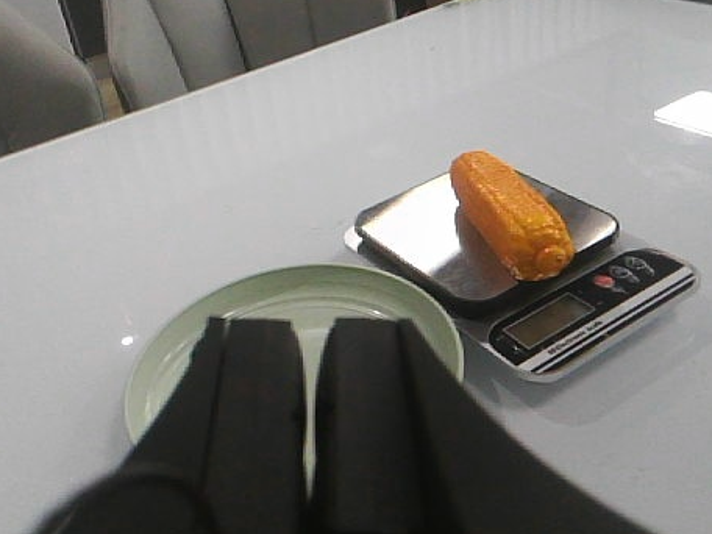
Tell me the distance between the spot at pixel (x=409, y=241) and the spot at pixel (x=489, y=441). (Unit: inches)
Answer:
About 17.6 inches apart.
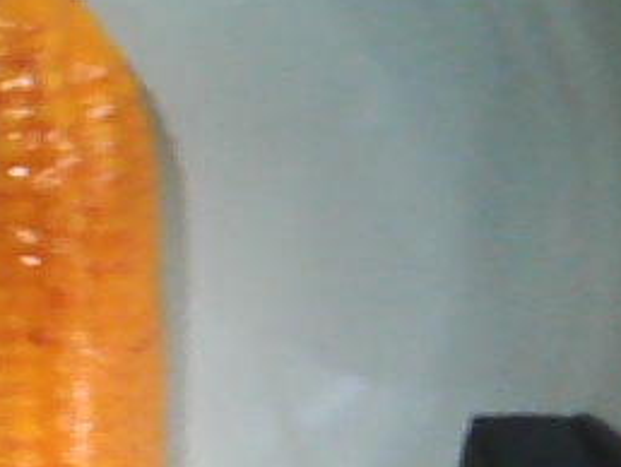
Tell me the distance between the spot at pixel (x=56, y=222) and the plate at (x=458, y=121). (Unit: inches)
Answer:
About 2.7 inches apart.
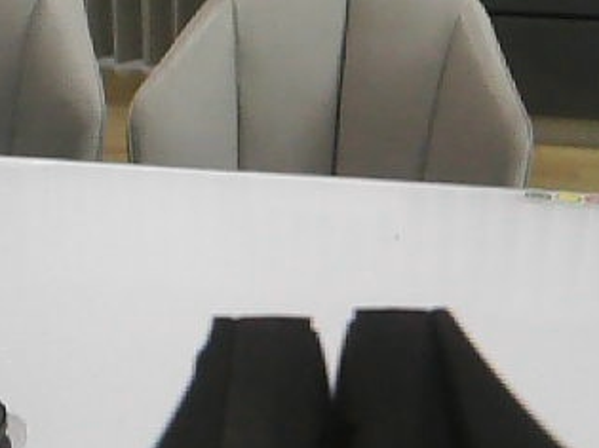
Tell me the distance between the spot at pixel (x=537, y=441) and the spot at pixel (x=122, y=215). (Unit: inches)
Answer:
About 29.0 inches apart.
